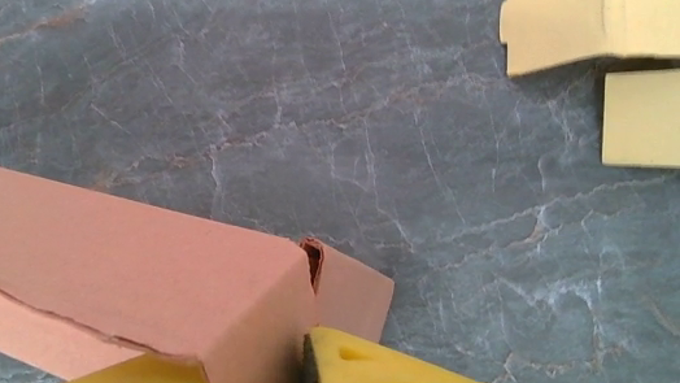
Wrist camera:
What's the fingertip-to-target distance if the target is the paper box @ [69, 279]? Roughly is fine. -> 4 cm
